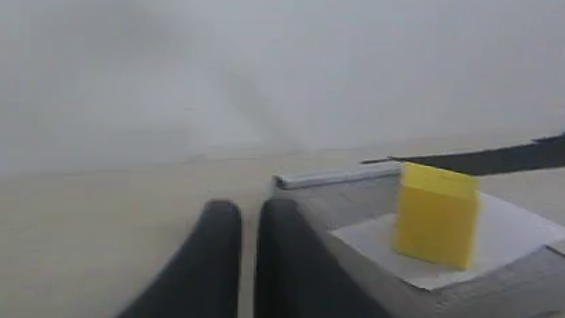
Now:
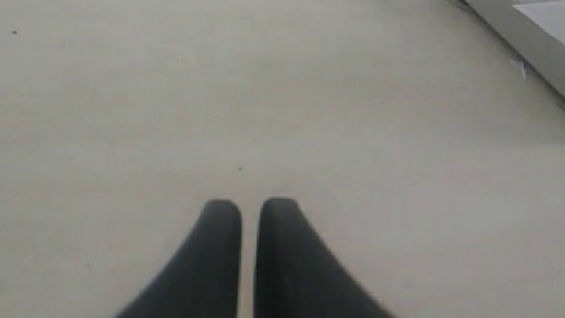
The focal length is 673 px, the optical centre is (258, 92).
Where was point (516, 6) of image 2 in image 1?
[331, 231]
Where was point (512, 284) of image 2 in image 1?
out of view
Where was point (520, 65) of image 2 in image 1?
hidden
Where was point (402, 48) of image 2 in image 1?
hidden
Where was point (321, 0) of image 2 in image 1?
[154, 253]
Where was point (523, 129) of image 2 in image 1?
out of view
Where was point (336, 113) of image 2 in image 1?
out of view
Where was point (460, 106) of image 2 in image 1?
out of view
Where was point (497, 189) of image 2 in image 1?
out of view
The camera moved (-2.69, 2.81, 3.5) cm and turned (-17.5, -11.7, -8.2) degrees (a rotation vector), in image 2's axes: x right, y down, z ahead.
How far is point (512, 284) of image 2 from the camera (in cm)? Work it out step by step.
In image 1: out of view, so can't triangulate
Depth by eye ≈ 34.6 cm
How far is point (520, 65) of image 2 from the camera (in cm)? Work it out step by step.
In image 1: hidden, so can't triangulate
Depth by eye ≈ 53.5 cm
